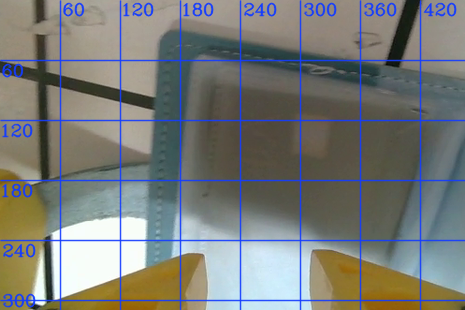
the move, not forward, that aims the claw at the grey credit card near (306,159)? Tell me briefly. 0.014 meters right and 0.021 meters up, then it's aligned.
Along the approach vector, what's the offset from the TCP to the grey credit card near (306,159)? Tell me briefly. About 0.020 meters, forward only.
